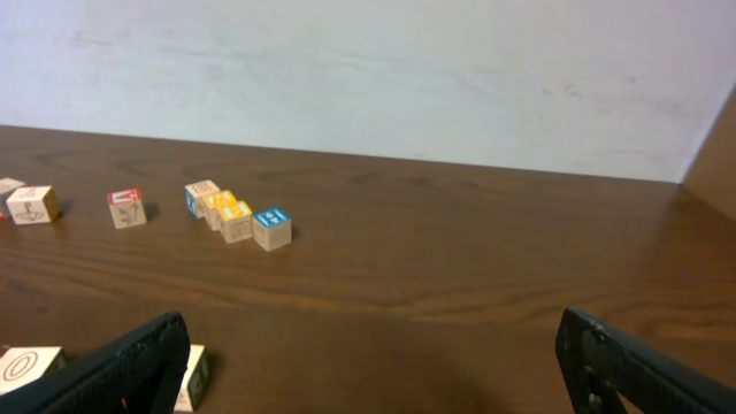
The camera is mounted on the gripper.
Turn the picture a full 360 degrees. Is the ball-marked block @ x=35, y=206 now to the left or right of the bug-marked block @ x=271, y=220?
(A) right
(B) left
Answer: (B) left
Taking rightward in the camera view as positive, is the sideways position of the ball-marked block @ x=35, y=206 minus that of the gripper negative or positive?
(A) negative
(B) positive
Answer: (A) negative
